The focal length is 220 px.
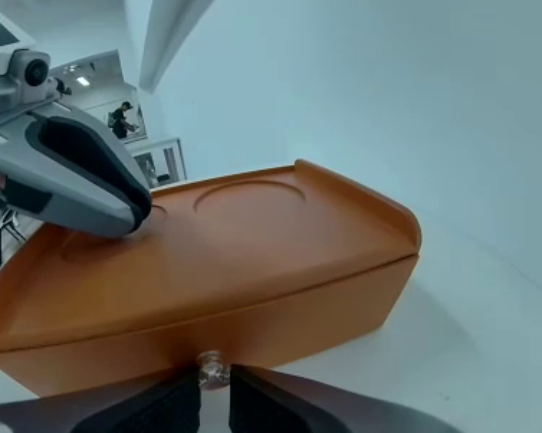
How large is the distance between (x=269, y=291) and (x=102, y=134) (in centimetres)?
16.0

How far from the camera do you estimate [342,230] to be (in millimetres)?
135

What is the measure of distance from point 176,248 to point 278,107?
0.613m

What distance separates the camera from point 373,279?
12.2 cm

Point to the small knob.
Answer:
(210,367)

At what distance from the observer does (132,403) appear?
0.046 metres

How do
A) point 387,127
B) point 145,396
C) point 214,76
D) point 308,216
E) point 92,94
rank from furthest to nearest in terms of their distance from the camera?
1. point 92,94
2. point 214,76
3. point 387,127
4. point 308,216
5. point 145,396

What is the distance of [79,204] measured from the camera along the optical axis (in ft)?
0.297

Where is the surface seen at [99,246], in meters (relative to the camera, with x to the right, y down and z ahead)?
(-0.110, 0.016, 0.112)

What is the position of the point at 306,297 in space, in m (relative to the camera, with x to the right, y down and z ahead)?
(0.018, 0.037, 0.099)

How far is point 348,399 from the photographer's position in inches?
2.45

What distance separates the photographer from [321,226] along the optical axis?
139mm

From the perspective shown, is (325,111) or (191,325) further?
(325,111)

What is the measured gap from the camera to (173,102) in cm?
175.7

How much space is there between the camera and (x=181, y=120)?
1.625 m

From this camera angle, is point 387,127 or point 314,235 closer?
point 314,235

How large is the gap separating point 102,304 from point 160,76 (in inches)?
103.96

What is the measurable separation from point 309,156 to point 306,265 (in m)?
0.514
